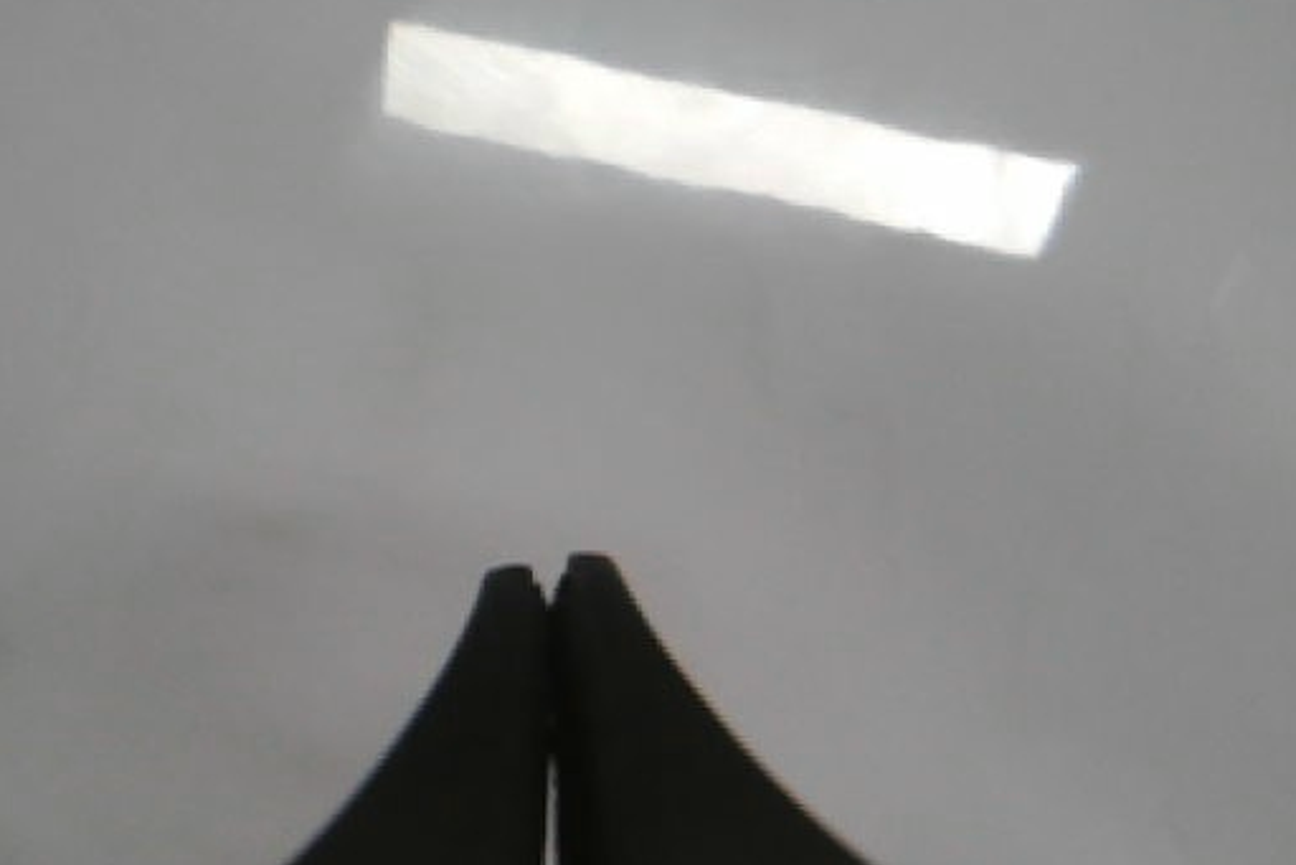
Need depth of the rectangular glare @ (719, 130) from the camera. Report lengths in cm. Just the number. 21.7
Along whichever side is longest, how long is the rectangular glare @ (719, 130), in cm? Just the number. 12.0
